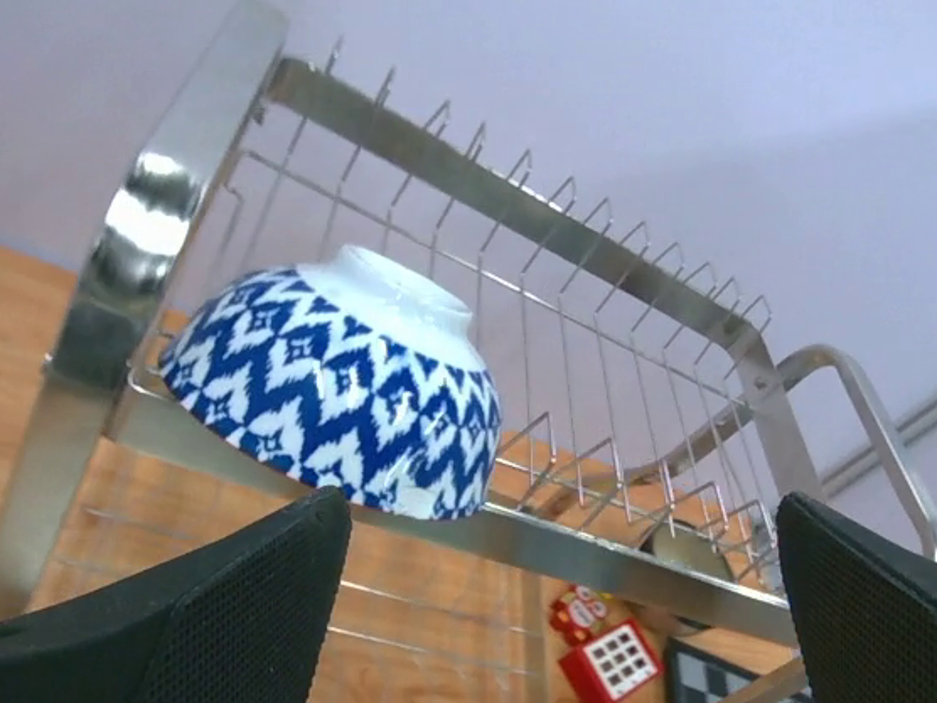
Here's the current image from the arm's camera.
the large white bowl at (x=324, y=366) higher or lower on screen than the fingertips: higher
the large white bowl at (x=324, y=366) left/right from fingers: left 0.07 m
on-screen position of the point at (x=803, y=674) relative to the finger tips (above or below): below
